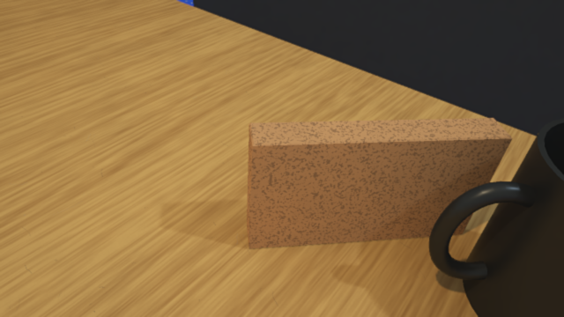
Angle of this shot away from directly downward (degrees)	51°
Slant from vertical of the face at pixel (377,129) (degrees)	90°
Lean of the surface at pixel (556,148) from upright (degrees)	0°
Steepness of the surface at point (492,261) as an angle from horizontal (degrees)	90°
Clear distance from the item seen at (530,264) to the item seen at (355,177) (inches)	0.5 inches
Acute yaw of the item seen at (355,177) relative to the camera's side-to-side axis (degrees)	8°
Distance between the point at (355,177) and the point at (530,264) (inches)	3.7 inches
